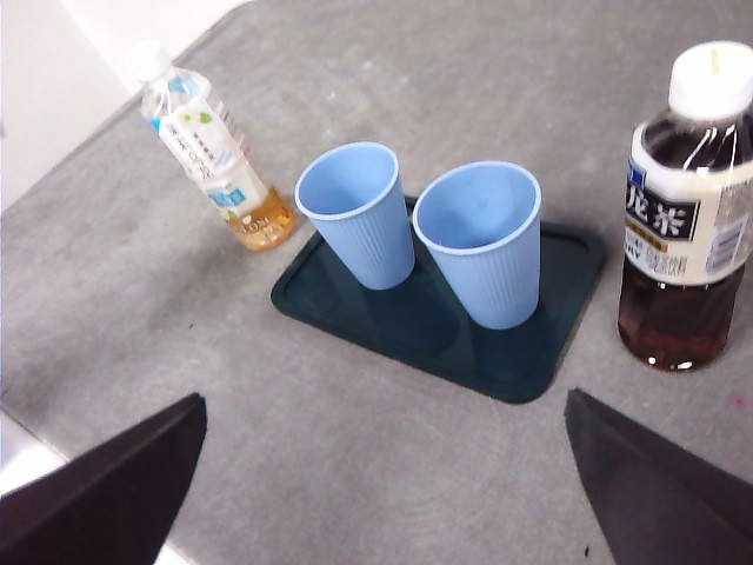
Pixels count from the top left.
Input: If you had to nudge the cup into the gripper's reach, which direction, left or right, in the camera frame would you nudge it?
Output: Left.
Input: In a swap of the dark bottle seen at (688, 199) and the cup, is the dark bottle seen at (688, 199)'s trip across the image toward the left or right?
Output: Left.
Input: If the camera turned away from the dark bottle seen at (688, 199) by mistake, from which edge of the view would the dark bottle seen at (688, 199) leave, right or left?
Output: Right.
